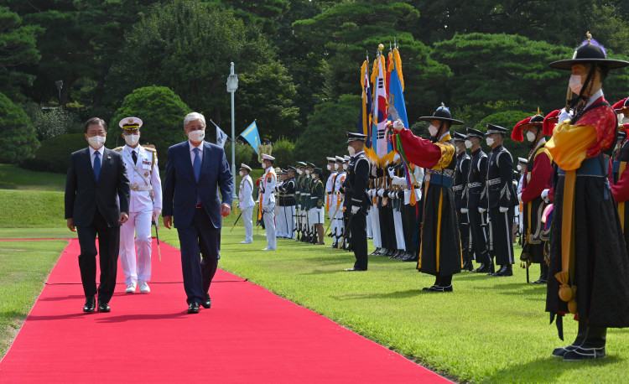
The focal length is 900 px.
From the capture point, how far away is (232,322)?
8320mm

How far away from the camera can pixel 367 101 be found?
19391 millimetres

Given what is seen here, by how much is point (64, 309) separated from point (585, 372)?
18.3 ft

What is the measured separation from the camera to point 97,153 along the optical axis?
9.34m

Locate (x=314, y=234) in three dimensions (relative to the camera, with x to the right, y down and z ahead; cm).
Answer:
(1, 111, 2355)

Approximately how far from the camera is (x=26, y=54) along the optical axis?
50062mm

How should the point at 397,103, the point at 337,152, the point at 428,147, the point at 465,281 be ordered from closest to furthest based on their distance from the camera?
the point at 428,147, the point at 465,281, the point at 397,103, the point at 337,152

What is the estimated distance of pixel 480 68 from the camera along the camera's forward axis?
45.5 meters

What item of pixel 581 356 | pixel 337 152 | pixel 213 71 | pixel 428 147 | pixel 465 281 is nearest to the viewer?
pixel 581 356

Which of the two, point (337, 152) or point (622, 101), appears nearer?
point (622, 101)

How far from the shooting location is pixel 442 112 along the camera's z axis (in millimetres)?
10789

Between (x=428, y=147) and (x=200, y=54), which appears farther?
(x=200, y=54)

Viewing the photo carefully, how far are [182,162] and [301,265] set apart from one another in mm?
6163

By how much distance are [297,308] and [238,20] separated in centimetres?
4730

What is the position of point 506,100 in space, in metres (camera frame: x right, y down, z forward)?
(9.41, -4.49, 43.91)

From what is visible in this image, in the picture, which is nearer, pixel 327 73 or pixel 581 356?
pixel 581 356

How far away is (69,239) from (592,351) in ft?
70.2

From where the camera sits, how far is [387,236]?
18.0m

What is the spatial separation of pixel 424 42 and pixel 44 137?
2384cm

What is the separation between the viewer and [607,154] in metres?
6.39

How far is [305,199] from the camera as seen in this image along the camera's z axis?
982 inches

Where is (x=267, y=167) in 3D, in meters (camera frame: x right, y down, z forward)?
(-1.20, -0.62, 22.69)

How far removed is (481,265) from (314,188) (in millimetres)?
10646
